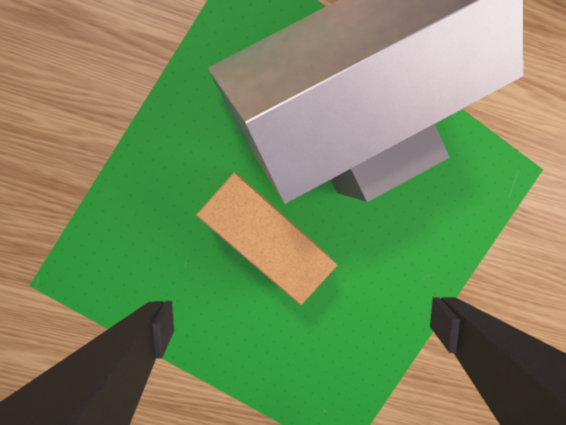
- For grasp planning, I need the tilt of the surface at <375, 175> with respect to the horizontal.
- Approx. 0 degrees
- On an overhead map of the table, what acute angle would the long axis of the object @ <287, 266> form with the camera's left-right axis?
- Approx. 42 degrees
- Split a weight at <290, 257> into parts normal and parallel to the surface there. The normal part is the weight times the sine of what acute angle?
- Approx. 90 degrees
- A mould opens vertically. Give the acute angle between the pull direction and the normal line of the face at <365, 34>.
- Approx. 62 degrees
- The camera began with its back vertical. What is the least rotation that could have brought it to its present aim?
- Approx. 81 degrees
